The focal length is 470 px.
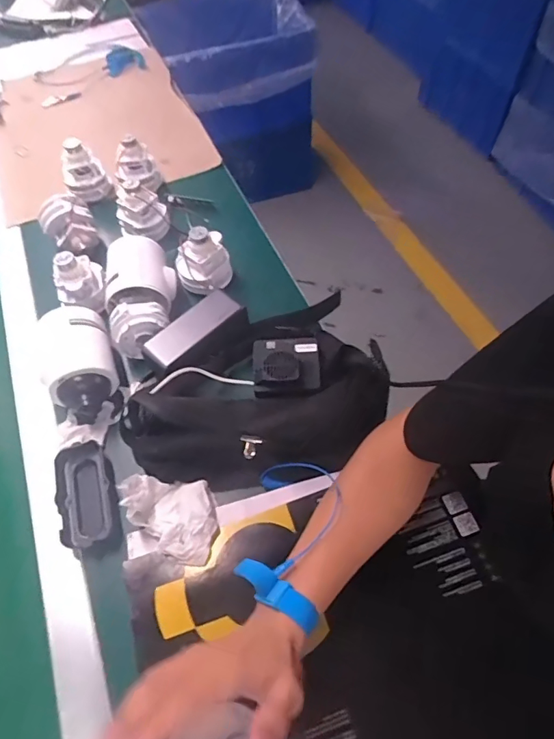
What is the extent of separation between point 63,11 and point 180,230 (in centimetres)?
90.6

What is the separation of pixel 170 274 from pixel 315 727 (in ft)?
1.693

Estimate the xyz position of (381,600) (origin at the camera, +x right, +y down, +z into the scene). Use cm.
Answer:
(9.8, 21.5, 43.7)

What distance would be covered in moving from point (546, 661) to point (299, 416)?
300 millimetres

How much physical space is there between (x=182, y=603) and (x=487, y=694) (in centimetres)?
27.7

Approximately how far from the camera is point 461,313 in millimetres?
1523

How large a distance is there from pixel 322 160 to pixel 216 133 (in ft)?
1.653

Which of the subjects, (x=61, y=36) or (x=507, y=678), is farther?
(x=61, y=36)

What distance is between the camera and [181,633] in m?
0.433

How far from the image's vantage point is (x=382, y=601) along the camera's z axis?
43.6cm

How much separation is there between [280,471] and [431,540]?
162 millimetres

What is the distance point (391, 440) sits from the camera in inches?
17.90

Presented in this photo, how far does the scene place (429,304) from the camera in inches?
64.95

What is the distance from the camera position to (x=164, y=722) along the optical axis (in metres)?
0.285

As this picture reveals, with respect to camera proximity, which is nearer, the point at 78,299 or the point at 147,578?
the point at 147,578

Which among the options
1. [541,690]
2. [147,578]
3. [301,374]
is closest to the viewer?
[541,690]

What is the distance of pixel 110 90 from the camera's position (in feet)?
3.151

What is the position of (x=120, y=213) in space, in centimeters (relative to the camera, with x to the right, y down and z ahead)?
(-23.5, -23.5, 70.4)

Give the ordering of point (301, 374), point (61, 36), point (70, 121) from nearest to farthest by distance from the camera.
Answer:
point (301, 374), point (70, 121), point (61, 36)

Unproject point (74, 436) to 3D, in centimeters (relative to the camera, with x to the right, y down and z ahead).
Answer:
(-23.4, 7.8, 54.2)

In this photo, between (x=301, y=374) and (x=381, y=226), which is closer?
(x=301, y=374)

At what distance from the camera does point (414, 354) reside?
1.571 meters

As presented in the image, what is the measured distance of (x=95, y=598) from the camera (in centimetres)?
46.1
